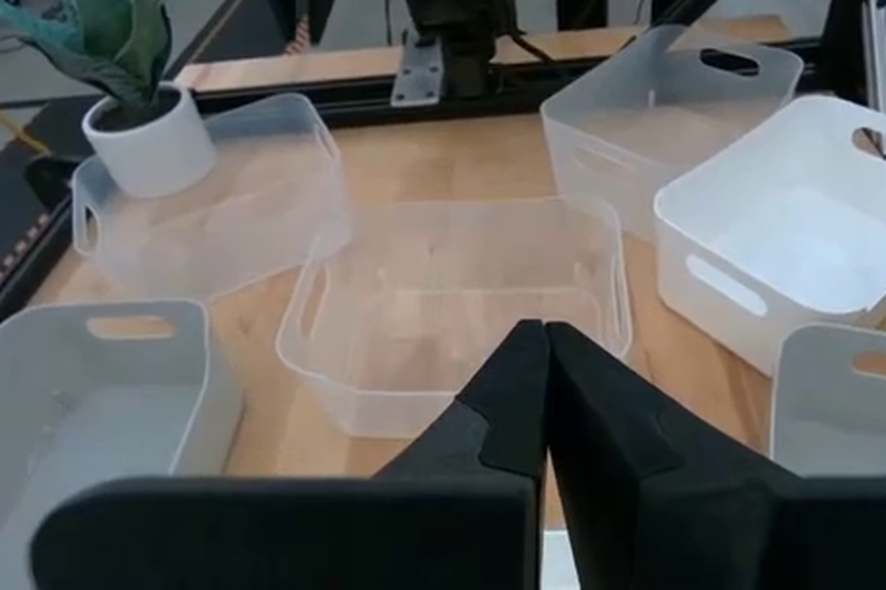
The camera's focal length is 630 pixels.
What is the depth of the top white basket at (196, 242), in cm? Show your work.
True size ≈ 24.1 cm
Opposite edges: (81, 251), (339, 163)
Size in the image = √((339 − 81)² + (251 − 163)²) = 273 px
Depth = focal length × true size / size in the image = 630 × 24.1 / 273 = 55.6 cm
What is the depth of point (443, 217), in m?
0.470
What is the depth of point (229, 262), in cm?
52.3
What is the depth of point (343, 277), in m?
0.467
